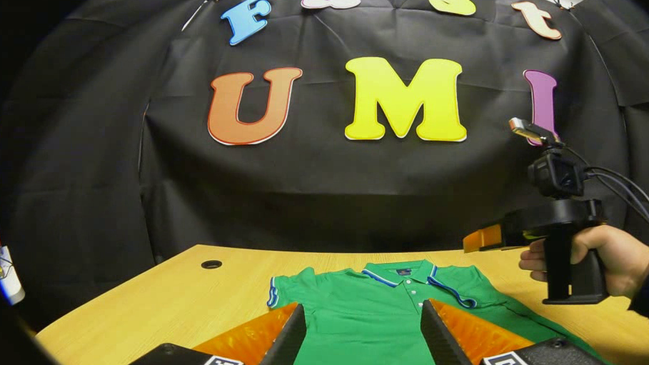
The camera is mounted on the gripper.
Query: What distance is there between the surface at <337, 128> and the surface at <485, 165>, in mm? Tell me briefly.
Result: The distance is about 444 mm.
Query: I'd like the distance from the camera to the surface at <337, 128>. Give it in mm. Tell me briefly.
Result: 617 mm, roughly.
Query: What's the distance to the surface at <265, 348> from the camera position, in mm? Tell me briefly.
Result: 79 mm.
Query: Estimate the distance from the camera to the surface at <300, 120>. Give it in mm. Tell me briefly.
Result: That's 631 mm.
